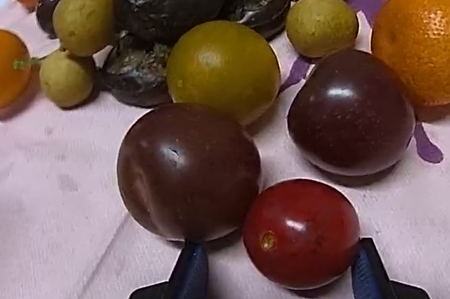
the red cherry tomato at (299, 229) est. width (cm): 3.0
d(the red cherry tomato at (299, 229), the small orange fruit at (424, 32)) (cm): 7.7
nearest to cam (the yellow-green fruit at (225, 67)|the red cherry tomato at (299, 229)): red cherry tomato
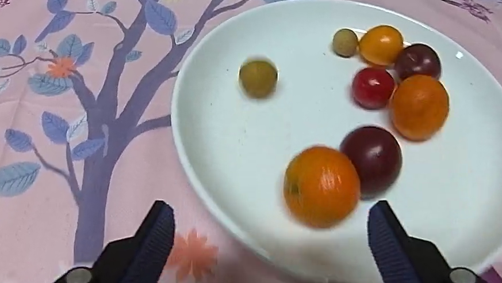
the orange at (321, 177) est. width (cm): 3.9
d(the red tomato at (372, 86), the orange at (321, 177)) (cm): 10.0
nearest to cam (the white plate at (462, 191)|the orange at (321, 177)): orange
